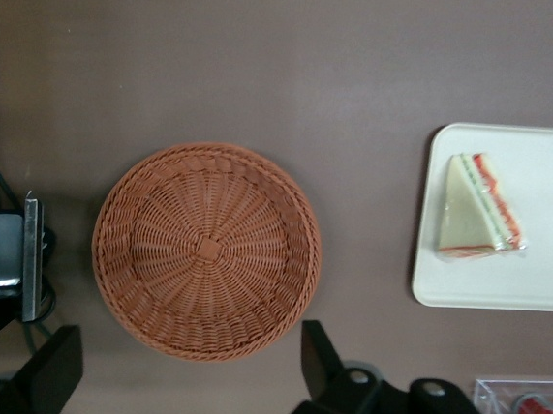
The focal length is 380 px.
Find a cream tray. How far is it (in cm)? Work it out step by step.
Position in the image: (514, 285)
Edge pixels: (481, 307), (489, 125)
Size in the image = sqrt((489 - 481)^2 + (307 - 125)^2) = 182 px
True size: about 26.9 cm
Depth = focal length * true size / size in the image = 380 * 26.9 / 182 = 56.2 cm
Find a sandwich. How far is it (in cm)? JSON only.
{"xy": [479, 207], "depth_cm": 49.2}
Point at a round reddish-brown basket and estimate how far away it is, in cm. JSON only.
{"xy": [206, 251], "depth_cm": 52.2}
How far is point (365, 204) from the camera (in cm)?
53.2
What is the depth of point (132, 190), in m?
0.478
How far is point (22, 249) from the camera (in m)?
0.449
